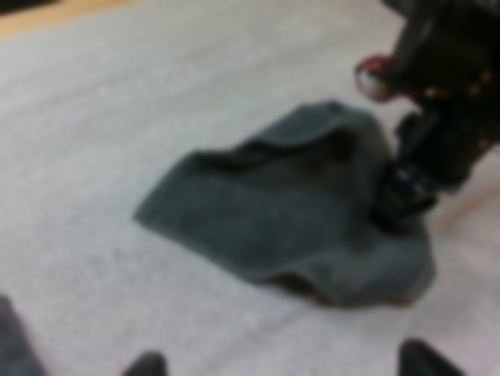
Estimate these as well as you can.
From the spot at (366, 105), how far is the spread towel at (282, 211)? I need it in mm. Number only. 192
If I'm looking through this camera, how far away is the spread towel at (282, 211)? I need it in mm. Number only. 434
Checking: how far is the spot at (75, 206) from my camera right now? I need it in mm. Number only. 400
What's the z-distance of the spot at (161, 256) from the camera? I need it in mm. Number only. 391
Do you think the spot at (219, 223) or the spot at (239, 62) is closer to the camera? spot at (219, 223)
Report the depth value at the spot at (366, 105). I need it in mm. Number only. 546
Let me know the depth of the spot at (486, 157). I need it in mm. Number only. 529
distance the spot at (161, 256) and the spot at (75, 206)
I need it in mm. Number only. 85
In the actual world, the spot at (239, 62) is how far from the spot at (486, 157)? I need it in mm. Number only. 295
